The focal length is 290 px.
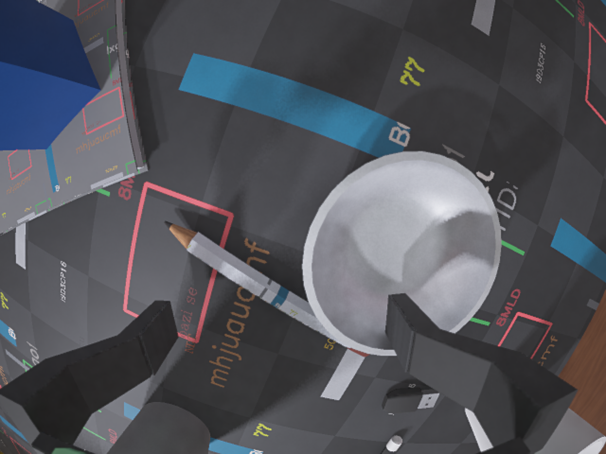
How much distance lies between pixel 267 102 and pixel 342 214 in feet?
0.177

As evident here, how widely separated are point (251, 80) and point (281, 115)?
20 millimetres

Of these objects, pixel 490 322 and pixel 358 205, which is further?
pixel 490 322

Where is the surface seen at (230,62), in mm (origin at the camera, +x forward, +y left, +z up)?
(106, 30, 68)

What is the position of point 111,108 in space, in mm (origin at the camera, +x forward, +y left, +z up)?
(99, 81, 50)

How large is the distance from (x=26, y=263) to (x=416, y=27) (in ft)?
0.822

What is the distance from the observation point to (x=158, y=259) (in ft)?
0.407

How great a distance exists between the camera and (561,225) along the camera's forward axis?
0.124m

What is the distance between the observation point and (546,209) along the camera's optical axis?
0.122m

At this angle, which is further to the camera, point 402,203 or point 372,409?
point 372,409

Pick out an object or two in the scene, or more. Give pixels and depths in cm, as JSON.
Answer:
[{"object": "bowl", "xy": [401, 247], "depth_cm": 12.0}, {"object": "block", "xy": [40, 75], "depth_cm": 6.0}, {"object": "plug", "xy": [409, 400], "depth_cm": 13.5}, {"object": "pencil", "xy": [251, 279], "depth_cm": 11.6}, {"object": "book", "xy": [89, 134], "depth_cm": 10.1}]

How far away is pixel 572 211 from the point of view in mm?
122

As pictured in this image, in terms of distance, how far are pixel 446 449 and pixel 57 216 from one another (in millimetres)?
302

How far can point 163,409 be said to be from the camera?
13.8 centimetres

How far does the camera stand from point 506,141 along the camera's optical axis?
114 mm

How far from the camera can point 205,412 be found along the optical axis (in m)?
0.145

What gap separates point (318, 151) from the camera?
0.378 ft

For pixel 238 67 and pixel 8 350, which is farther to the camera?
pixel 8 350
